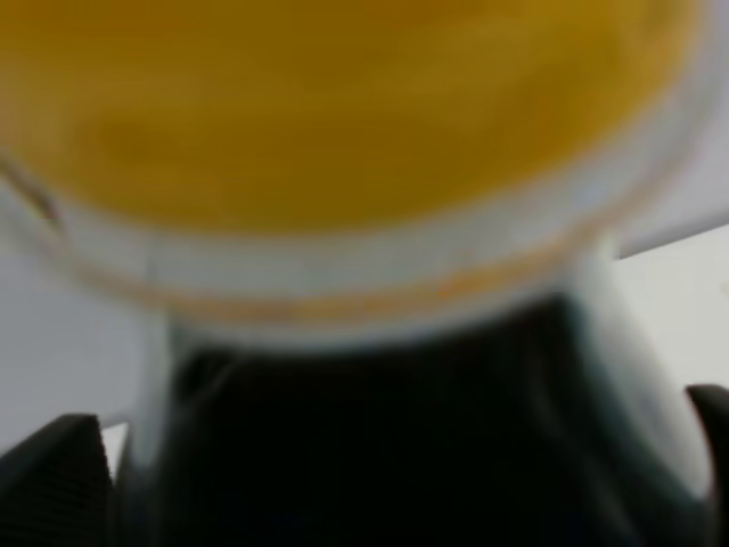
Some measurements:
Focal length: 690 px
camera range to the spot at pixel (701, 246) (centimetres) ... 30.2
the spot at pixel (685, 334) range from camera (centimetres) ... 26.7
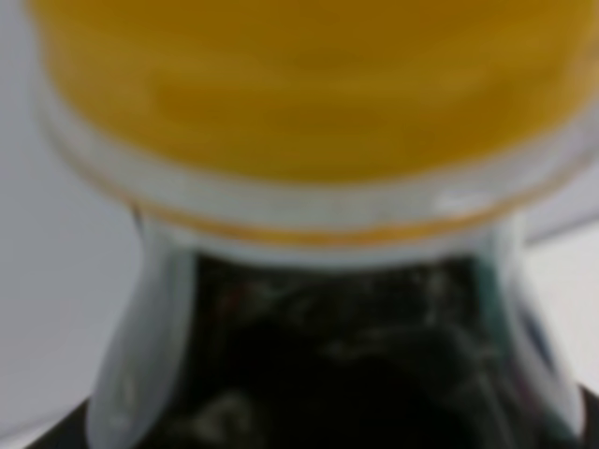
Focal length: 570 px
camera range to the spot at pixel (574, 251) (centimetres) ... 29.6
the spot at pixel (53, 359) range from camera (centimetres) ... 25.4
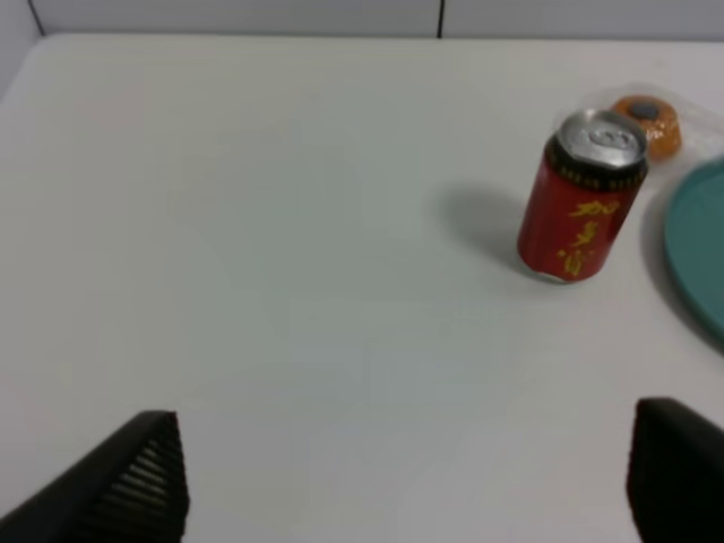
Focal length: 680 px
camera range to the spot at pixel (415, 451) (centimetres) ... 40.8
the red can at (583, 198) range from camera (centimetres) ... 42.6
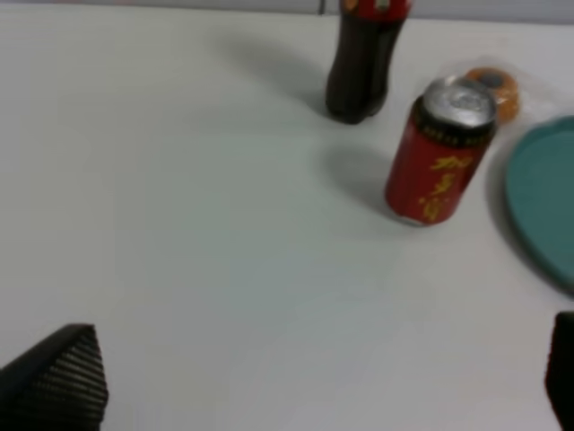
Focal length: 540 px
camera range to the spot at pixel (425, 77) (centimetres) ... 59.2
the can at (439, 162) range from camera (centimetres) ... 40.5
